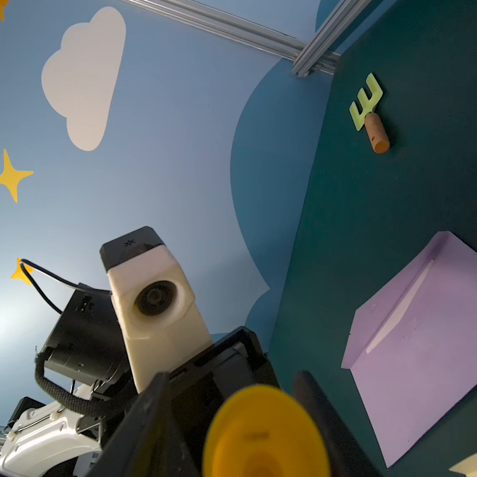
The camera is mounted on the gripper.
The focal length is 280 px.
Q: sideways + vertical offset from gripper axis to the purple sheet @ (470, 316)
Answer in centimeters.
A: 21.8 cm to the right, 9.4 cm down.
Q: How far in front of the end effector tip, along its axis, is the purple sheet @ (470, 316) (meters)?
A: Roughly 0.137 m.
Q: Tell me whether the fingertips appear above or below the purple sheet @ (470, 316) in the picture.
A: Below.
